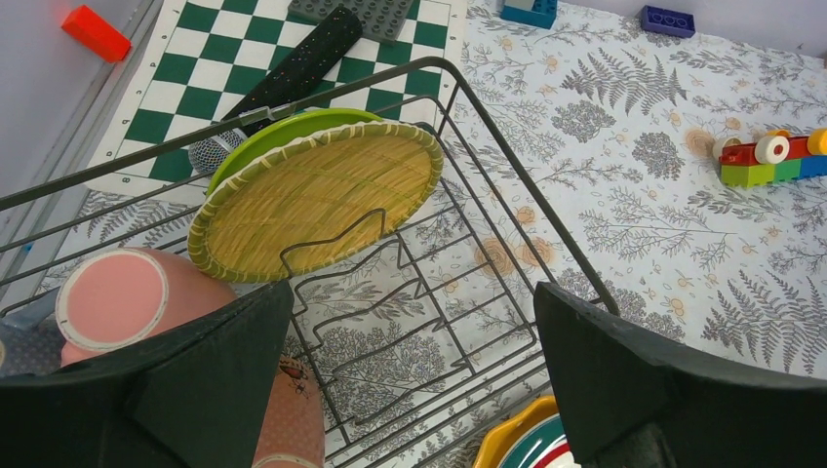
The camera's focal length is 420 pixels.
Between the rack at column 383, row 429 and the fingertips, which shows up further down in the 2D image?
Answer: The rack at column 383, row 429 is further down in the 2D image.
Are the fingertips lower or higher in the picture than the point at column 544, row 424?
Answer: In the picture, the fingertips appear higher than the point at column 544, row 424.
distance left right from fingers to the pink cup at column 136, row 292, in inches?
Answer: With respect to the gripper tips, the lateral displacement of the pink cup at column 136, row 292 is 5.9 inches left.
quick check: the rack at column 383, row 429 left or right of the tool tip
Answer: The lateral correction needed for the rack at column 383, row 429 is to the left.
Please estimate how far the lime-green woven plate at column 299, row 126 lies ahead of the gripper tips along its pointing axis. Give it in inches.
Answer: Only counting the approach direction, the lime-green woven plate at column 299, row 126 is forward of the fingertip plane by 5.2 inches.
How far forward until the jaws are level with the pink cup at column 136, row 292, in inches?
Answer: Along where the gripper points, the separation between its tips and the pink cup at column 136, row 292 is 1.6 inches.
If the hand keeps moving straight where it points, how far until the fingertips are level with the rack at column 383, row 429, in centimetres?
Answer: Measured along the approach axis, the fingertips are short of the rack at column 383, row 429 by 1.5 centimetres.
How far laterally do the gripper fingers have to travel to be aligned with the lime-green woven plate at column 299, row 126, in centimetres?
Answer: The left/right gap between the gripper fingers and the lime-green woven plate at column 299, row 126 measures 6.8 centimetres left.
